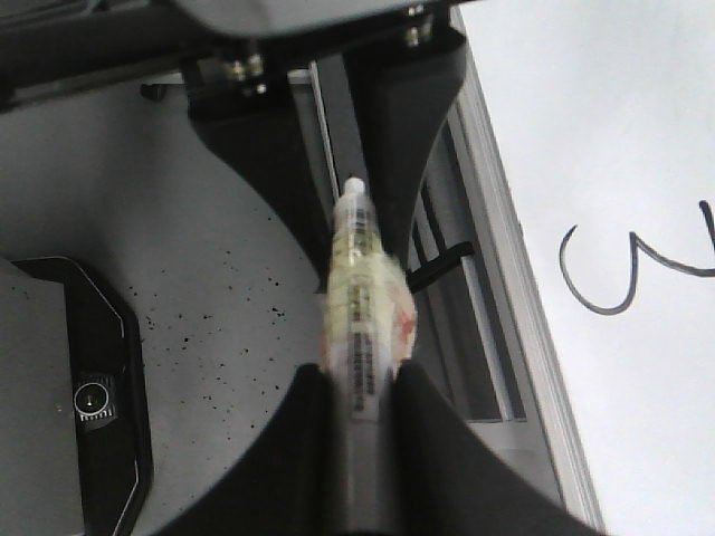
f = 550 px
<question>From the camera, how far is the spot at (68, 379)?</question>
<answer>~0.80 m.</answer>
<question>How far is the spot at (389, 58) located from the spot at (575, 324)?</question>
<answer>~0.25 m.</answer>
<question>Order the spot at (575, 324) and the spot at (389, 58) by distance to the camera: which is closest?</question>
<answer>The spot at (389, 58).</answer>
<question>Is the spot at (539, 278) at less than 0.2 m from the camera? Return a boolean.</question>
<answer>False</answer>
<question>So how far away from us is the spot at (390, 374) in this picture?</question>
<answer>~0.11 m.</answer>
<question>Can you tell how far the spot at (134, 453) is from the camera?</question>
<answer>~0.88 m.</answer>
